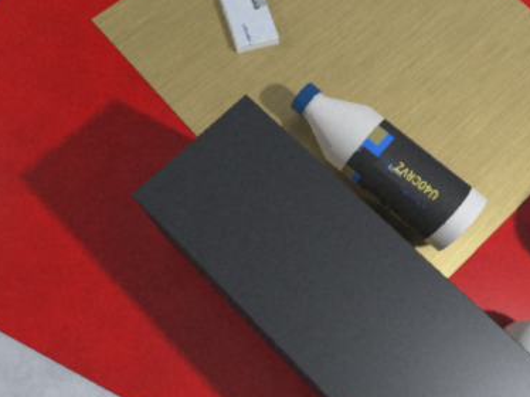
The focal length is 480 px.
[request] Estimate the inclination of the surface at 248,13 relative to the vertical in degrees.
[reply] Approx. 90 degrees
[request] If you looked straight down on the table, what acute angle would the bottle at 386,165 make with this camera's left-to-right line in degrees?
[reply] Approx. 42 degrees
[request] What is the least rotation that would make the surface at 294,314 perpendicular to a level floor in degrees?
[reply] Approx. 90 degrees
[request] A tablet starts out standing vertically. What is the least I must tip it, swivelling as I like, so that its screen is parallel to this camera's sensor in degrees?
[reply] Approx. 74 degrees
